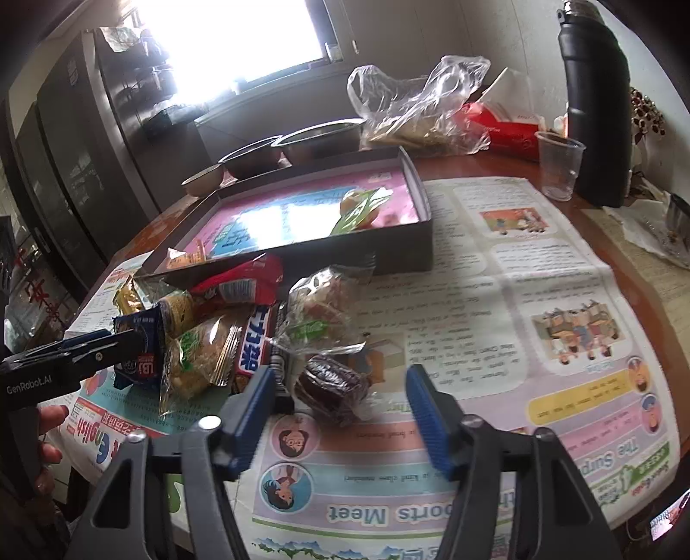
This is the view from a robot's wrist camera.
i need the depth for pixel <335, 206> 27.4 centimetres
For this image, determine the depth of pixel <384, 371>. 13.7 centimetres
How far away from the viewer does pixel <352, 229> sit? 18.0 centimetres
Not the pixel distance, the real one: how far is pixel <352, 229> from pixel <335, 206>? 10.9 centimetres
